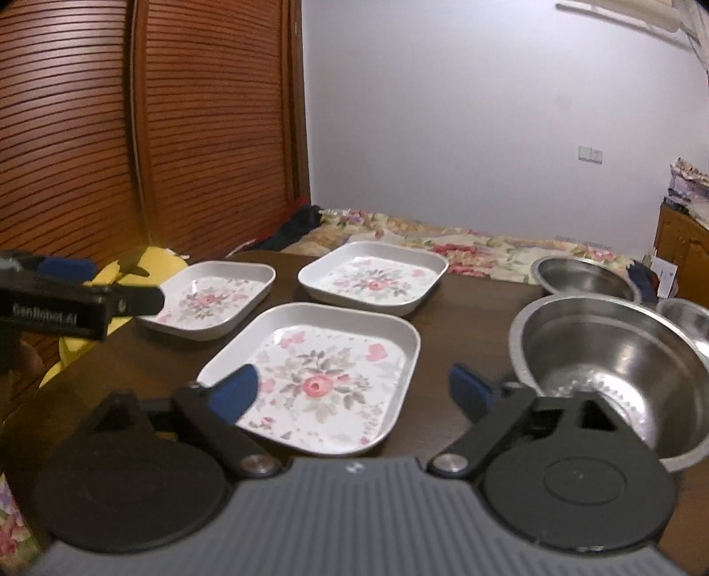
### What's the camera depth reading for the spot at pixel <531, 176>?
About 175 centimetres

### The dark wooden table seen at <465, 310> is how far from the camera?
About 33 centimetres

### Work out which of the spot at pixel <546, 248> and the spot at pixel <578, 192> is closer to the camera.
The spot at pixel <546, 248>

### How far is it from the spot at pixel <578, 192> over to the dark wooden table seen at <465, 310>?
About 195 centimetres

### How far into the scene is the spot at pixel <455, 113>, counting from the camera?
About 178 centimetres

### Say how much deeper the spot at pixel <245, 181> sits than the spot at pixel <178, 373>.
About 85 centimetres

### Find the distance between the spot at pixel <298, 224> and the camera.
About 129 centimetres

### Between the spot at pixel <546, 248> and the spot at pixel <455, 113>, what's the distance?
About 112 centimetres

